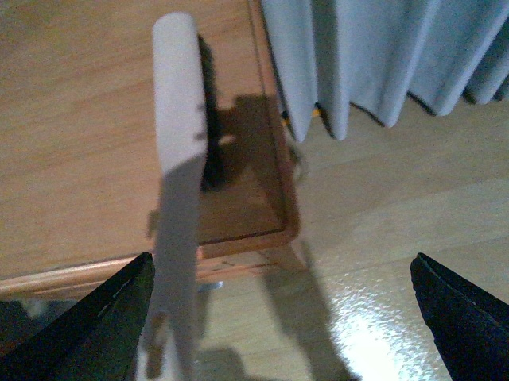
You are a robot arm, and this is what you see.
> Is the brush near [179, 159] left or right of the gripper, and by how much?
left 5.7 cm
> After a 20 cm push forward along its pointing axis, is the end effector still shy of the brush near [179, 159]?
no
